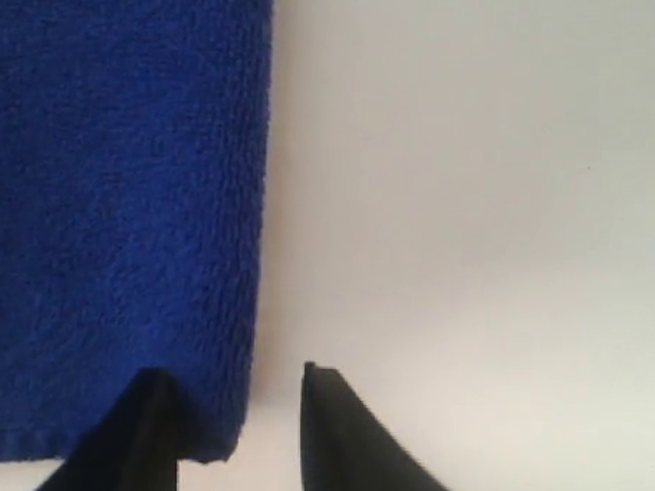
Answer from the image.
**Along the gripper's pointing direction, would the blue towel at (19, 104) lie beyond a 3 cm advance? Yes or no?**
No

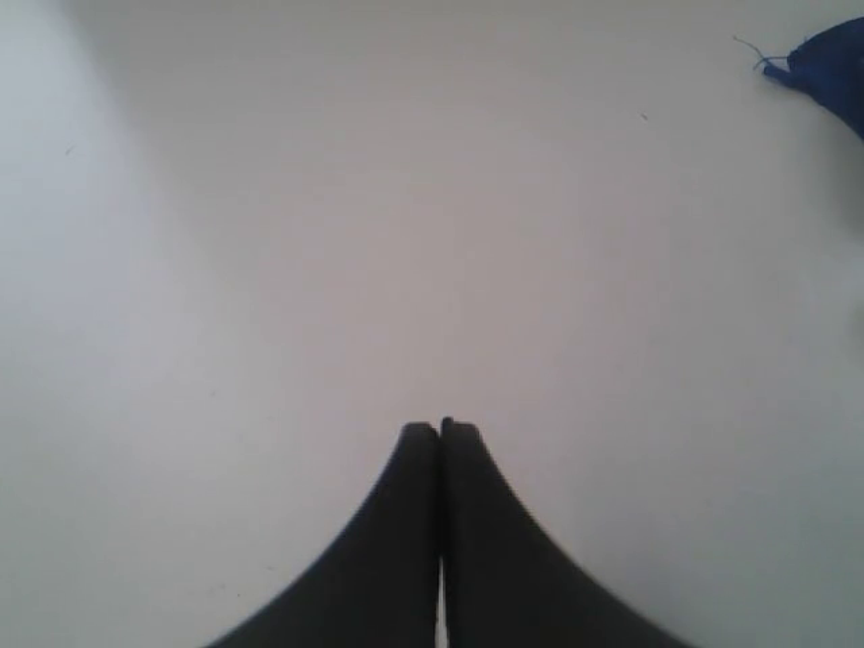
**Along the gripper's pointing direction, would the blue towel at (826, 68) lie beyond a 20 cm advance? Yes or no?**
Yes

